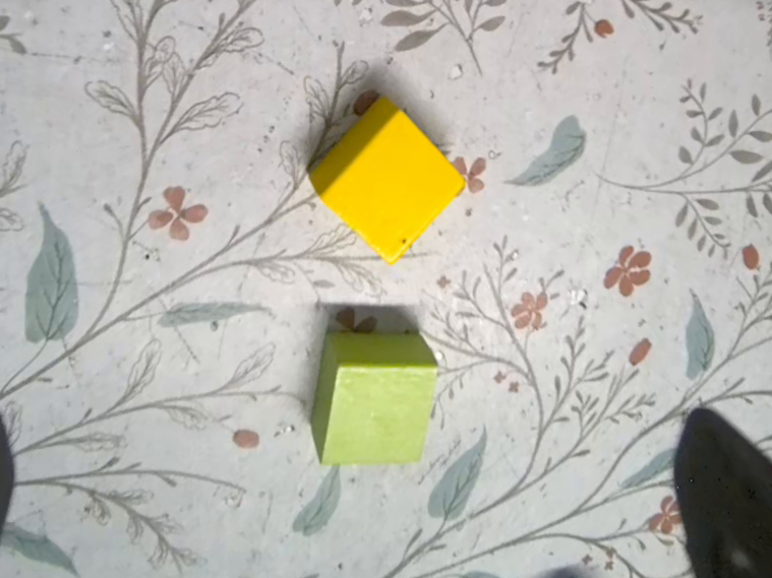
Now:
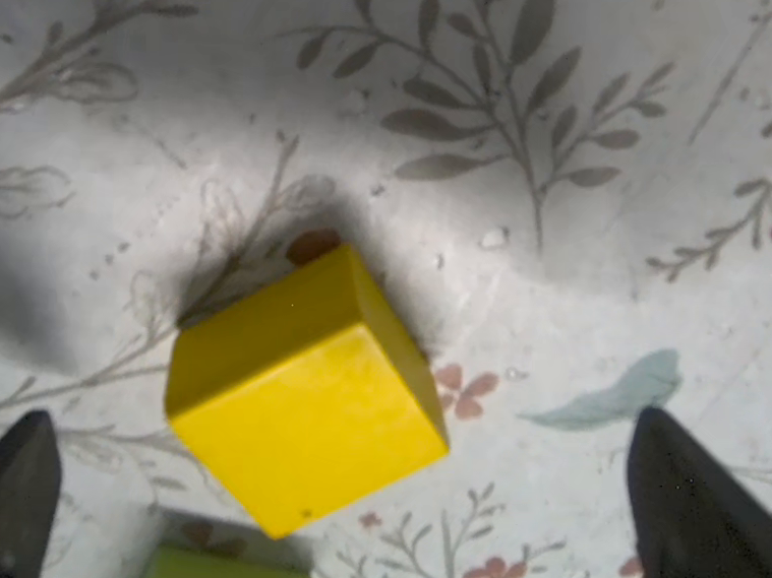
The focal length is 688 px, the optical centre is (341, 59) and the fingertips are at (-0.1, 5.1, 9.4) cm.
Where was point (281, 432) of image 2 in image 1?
[378, 183]
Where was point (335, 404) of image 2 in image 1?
[403, 158]
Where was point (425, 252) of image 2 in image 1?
[422, 90]
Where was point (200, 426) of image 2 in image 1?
[335, 195]
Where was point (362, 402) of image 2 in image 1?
[417, 153]
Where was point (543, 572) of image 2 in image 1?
[558, 297]
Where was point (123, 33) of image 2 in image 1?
[253, 10]
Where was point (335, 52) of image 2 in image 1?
out of view
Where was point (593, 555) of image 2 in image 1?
[583, 275]
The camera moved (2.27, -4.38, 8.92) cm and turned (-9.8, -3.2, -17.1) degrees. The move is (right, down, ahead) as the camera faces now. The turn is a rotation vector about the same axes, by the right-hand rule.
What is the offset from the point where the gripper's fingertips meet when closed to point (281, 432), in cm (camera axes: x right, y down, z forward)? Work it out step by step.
Same point in image 1: (378, 183)
Lens distortion: small
Corrected for the turn = (378, 183) rotated by (9.8, 3.2, 17.1) degrees = (395, 77)
Parallax in y = 77 - 432 = -355 px
Pixels from centre = 77 - 59 = 18 px
Depth = (focal length * move down - pixels from centre * move ahead) / parallax = (688 * (-4.38) - 18 * 8.92) / (-355) = (-3013.44 - 160.56) / (-355) = -3174 / (-355) = 8.9 cm
Right of the camera ~ -0.8 cm
Down from the camera ~ 4.5 cm
Offset = (right, down, depth) - fingertips = (-0.8, 4.5, 8.9) - (-0.1, 5.1, 9.4) = (-0.7, -0.6, -0.5) cm
Is that point where the fingertips would close? yes
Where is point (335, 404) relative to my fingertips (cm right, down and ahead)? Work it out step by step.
Same point in image 1: (403, 158)
Lens distortion: small
Corrected for the turn = (403, 158) rotated by (9.8, 3.2, 17.1) degrees = (426, 61)
Parallax in y = 61 - 404 = -343 px
Pixels from centre = 61 - 59 = 2 px
Depth = (focal length * move down - pixels from centre * move ahead) / parallax = (688 * (-4.38) - 2 * 8.92) / (-343) = (-3013.44 - 17.84) / (-343) = -3031.28 / (-343) = 8.8 cm
Right of the camera ~ -0.1 cm
Down from the camera ~ 4.2 cm
Offset = (right, down, depth) - fingertips = (-0.1, 4.2, 8.8) - (-0.1, 5.1, 9.4) = (0.0, -0.9, -0.6) cm
Is that point where the fingertips would close? maybe
